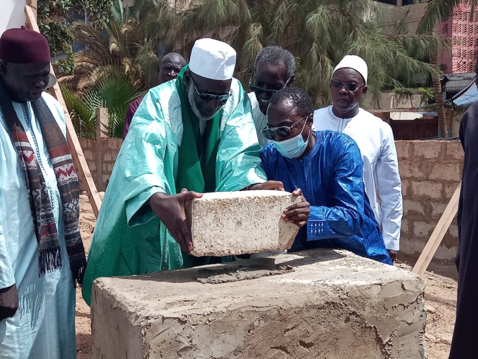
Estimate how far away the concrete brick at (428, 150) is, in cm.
649.6
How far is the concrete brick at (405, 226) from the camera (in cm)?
691.0
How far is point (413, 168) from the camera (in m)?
6.70
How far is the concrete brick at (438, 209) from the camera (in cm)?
656.2
